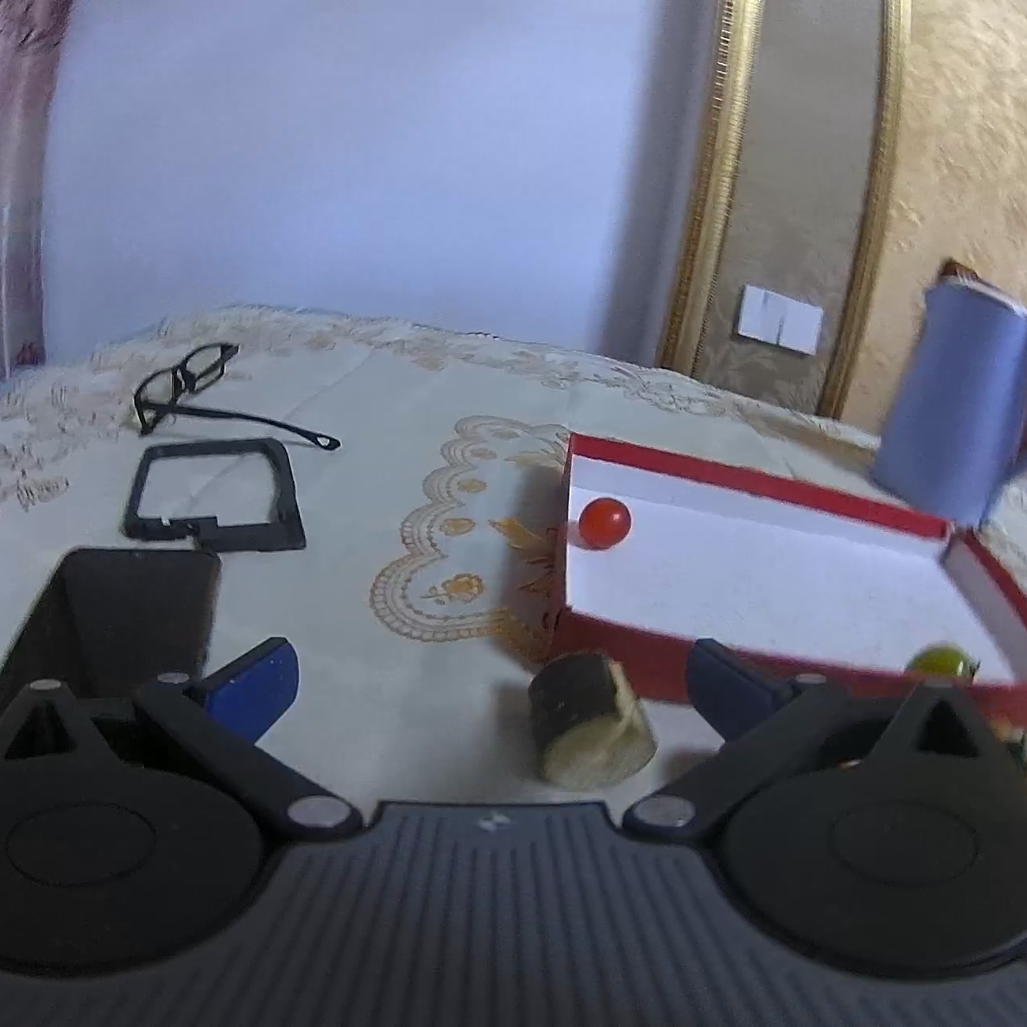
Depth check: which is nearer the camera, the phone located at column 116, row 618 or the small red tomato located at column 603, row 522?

The phone.

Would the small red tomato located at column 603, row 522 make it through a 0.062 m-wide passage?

Yes.

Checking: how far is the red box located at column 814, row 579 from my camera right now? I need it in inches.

12.2 in.

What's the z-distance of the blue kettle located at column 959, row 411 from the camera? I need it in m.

0.420 m.

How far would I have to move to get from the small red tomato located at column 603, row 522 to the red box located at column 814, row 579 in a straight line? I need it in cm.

13.9 cm.

